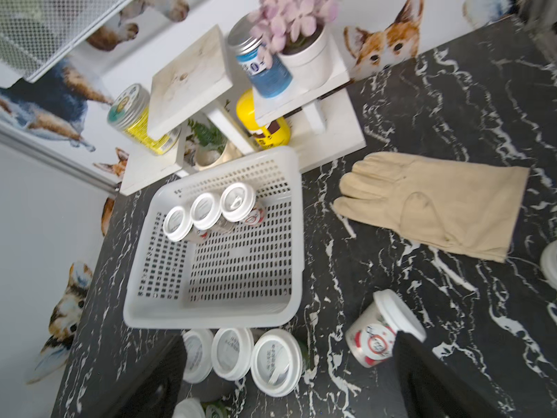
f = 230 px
(1) Compare the depth of point (317, 144) and point (484, 175); which is closer to the camera?
Solution: point (484, 175)
(2) Compare the depth of point (90, 298) and point (88, 94); which is closer to the camera?
Solution: point (88, 94)
(3) Compare the depth of point (447, 154) and point (163, 34); which is closer to the camera?
Solution: point (447, 154)
(4) Check whether the distance from the camera to point (244, 174) is below 200 mm.
Solution: no
(5) Kindly provide the distance between point (90, 298) and point (447, 154). In millimeters, please.
Solution: 926
